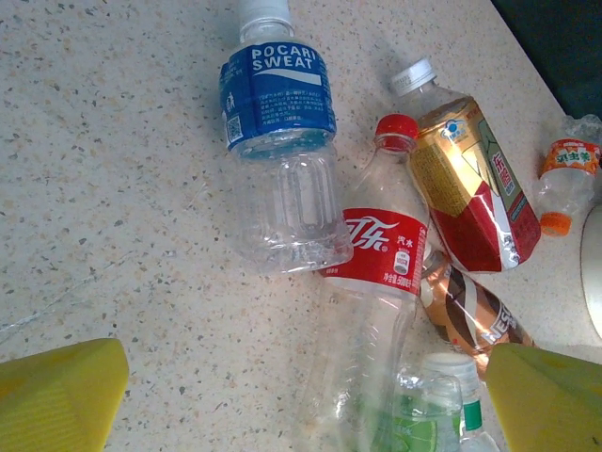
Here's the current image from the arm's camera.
Operator: What is the depth value of the spot at (457, 89)?
Robot: 15.0in from the camera.
Operator: What is the depth value of the spot at (231, 63)?
Robot: 7.5in from the camera.
Operator: What is the depth value of the spot at (395, 56)?
Robot: 12.9in from the camera.
Operator: What is the depth value of the spot at (59, 397)?
Robot: 2.8in from the camera.
Operator: What is the depth value of the spot at (582, 43)?
Robot: 17.9in from the camera.
Operator: What is the depth value of the spot at (277, 35)?
Robot: 7.9in from the camera.
Operator: Compute the norm of the vector from the spot at (124, 397) to the spot at (395, 56).
Robot: About 13.0in apart.
Operator: The spot at (124, 397) is how far from the camera?
Robot: Estimated at 7.2in.
